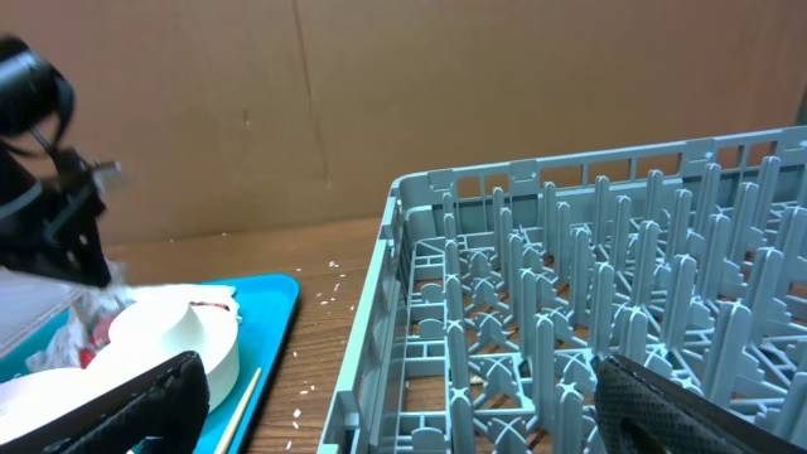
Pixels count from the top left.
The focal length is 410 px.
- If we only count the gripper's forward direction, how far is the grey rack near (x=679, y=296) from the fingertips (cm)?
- It's 17.2 cm.
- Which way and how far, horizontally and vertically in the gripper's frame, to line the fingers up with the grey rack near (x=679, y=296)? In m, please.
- Move the gripper 0.199 m right and 0.096 m down.
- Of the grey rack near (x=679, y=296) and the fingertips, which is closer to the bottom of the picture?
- The fingertips are nearer the bottom of the picture than the grey rack near (x=679, y=296).
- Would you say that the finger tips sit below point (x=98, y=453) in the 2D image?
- No.
